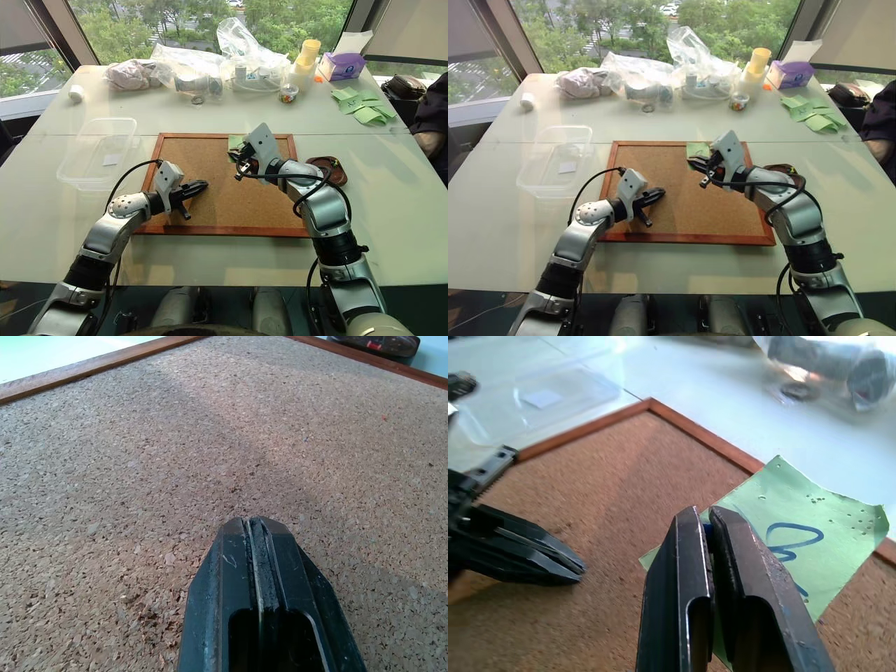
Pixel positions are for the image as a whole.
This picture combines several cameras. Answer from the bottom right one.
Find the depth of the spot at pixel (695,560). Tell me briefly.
I'd say 2.6 in.

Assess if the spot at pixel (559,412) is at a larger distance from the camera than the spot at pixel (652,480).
yes

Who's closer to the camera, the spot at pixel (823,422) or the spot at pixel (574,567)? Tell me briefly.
The spot at pixel (574,567) is nearer the lens.

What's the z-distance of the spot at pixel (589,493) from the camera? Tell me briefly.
Estimated at 8.9 in.

